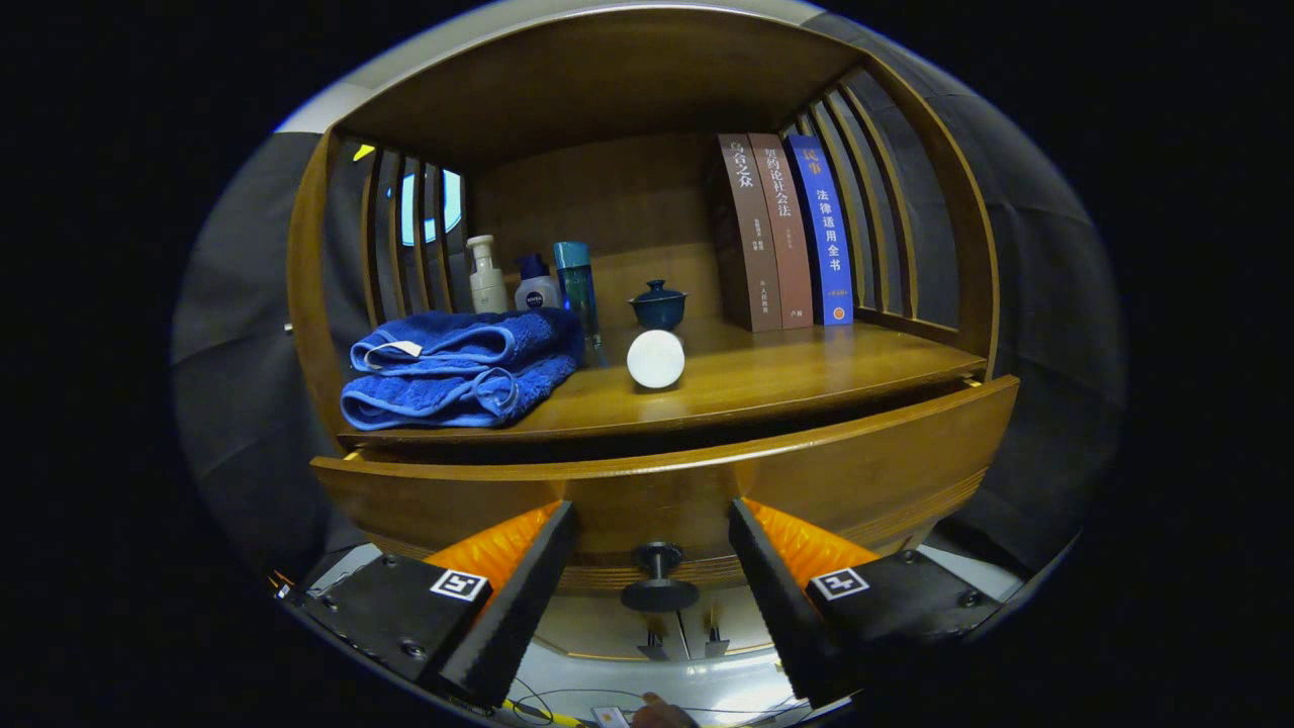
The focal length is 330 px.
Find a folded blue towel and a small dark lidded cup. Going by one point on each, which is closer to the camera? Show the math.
Folded blue towel: at (455, 370), depth ≈ 18.3 cm
Small dark lidded cup: at (657, 305), depth ≈ 36.9 cm
Compare the depths: 18.3 < 36.9
Closer: folded blue towel
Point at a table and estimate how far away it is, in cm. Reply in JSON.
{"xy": [809, 374], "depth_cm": 19.6}
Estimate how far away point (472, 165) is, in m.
0.368
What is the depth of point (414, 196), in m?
0.281
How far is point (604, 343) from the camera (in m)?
0.387
